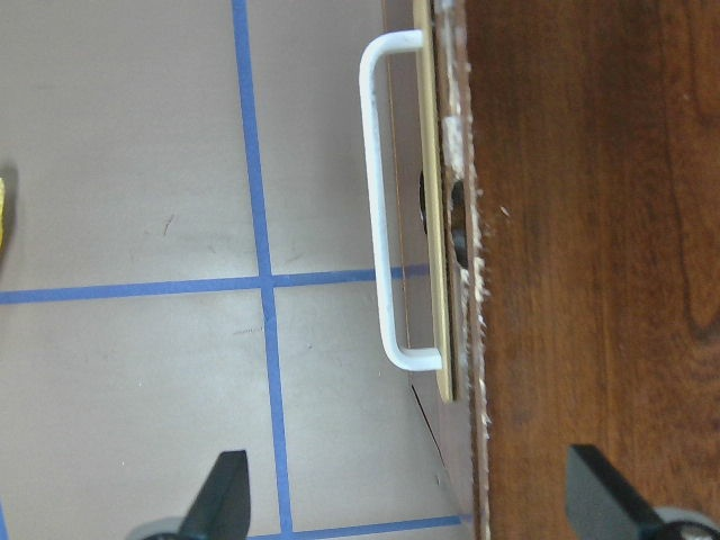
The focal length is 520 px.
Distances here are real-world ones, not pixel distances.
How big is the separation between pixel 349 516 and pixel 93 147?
0.375m

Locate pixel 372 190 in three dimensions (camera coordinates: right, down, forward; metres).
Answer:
(0.005, -0.040, 0.256)

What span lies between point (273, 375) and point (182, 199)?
16.0 centimetres

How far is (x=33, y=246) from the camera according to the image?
0.398 meters

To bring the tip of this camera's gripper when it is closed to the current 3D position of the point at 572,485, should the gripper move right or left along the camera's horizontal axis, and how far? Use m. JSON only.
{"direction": "right", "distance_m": 0.044}

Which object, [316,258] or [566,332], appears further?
[316,258]

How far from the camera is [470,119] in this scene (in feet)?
0.646

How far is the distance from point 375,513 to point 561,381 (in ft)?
1.021

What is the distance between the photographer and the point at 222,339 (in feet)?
1.401

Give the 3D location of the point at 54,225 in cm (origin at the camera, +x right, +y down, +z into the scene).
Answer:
(-23.5, -3.5, 39.6)

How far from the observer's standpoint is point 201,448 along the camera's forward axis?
1.462ft

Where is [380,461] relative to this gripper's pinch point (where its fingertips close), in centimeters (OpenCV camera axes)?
(0.3, 11.1, 30.3)

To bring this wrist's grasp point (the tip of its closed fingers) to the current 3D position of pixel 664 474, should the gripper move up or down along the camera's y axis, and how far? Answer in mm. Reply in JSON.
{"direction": "down", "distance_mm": 37}

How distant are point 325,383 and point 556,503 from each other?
23.7cm

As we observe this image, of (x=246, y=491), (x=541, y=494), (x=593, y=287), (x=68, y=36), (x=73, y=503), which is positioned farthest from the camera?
(x=73, y=503)

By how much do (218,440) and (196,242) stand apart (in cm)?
17.1

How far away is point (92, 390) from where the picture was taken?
42.7 cm

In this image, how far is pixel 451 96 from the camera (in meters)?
0.205

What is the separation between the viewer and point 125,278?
409mm

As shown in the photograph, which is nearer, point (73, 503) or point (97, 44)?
point (97, 44)

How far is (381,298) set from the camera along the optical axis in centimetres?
27.0

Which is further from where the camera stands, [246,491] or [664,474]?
[664,474]

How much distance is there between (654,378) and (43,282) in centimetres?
41.8

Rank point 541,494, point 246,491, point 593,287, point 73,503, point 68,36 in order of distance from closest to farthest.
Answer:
point 246,491, point 593,287, point 541,494, point 68,36, point 73,503

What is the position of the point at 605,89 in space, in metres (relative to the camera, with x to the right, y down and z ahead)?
(0.093, -0.070, 0.199)

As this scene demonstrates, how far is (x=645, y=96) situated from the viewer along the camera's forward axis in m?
0.201

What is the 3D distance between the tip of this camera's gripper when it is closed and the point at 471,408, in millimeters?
82
